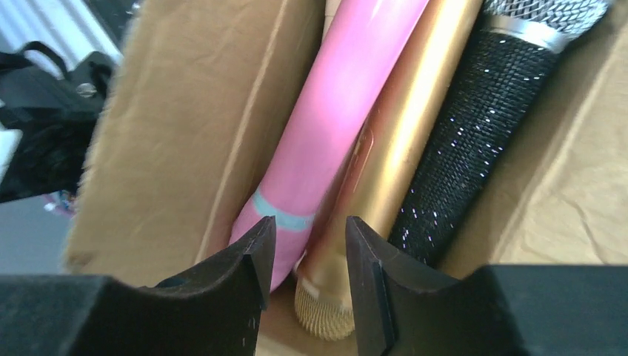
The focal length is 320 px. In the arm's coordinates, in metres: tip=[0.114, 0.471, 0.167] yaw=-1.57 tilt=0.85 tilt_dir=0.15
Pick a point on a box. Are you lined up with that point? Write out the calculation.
Box: pixel (221, 53)
Where the gripper would land if it went straight down: (305, 213)
Gap right in the picture ~ -0.027 m
Gap up in the picture ~ 0.070 m
Picture right, in the arm's axes = (cos(yaw), sin(yaw)) = (cos(-1.57), sin(-1.57)) = (0.001, -1.000)
Picture up, in the arm's axes = (-sin(yaw), cos(yaw)) = (1.000, 0.001)
Move = gap right * picture right + gap up * picture up = -0.027 * (0.001, -1.000) + 0.070 * (1.000, 0.001) = (0.070, 0.027) m
Goal = tip + move = (0.114, 0.471) + (0.070, 0.027) = (0.184, 0.498) m
Length of the move = sqrt(0.070**2 + 0.027**2) = 0.075 m
Lined up (within 0.02 m)? 0.075 >= 0.02, so no
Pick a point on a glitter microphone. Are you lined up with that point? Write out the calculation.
Glitter microphone: pixel (526, 31)
Where the gripper would land if it went straight down: (305, 213)
Gap right in the picture ~ 0.103 m
Gap up in the picture ~ 0.083 m
Picture right, in the arm's axes = (cos(yaw), sin(yaw)) = (cos(-1.57), sin(-1.57)) = (0.001, -1.000)
Picture up, in the arm's axes = (-sin(yaw), cos(yaw)) = (1.000, 0.001)
Move = gap right * picture right + gap up * picture up = 0.103 * (0.001, -1.000) + 0.083 * (1.000, 0.001) = (0.083, -0.103) m
Goal = tip + move = (0.114, 0.471) + (0.083, -0.103) = (0.197, 0.368) m
Length of the move = sqrt(0.083**2 + (-0.103)**2) = 0.132 m
Lined up (within 0.02 m)? 0.132 >= 0.02, so no
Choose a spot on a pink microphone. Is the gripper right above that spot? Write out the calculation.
Pink microphone: pixel (373, 24)
Where the gripper would land if it went straight down: (305, 213)
Gap right in the picture ~ 0.035 m
Gap up in the picture ~ 0.084 m
Picture right, in the arm's axes = (cos(yaw), sin(yaw)) = (cos(-1.57), sin(-1.57)) = (0.001, -1.000)
Picture up, in the arm's axes = (-sin(yaw), cos(yaw)) = (1.000, 0.001)
Move = gap right * picture right + gap up * picture up = 0.035 * (0.001, -1.000) + 0.084 * (1.000, 0.001) = (0.084, -0.035) m
Goal = tip + move = (0.114, 0.471) + (0.084, -0.035) = (0.198, 0.436) m
Length of the move = sqrt(0.084**2 + (-0.035)**2) = 0.091 m
Lined up (within 0.02 m)? 0.091 >= 0.02, so no
